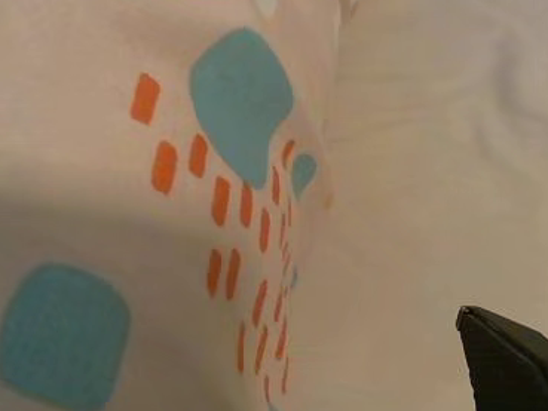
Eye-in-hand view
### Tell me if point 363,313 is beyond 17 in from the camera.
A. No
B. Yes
A.

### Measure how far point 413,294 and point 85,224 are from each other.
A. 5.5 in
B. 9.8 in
B.

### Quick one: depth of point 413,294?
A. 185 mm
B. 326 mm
B.

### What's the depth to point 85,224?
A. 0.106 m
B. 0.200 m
A.

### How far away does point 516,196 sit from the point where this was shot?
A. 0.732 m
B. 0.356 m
B.

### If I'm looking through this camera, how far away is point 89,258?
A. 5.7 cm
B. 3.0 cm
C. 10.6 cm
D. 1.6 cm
C.

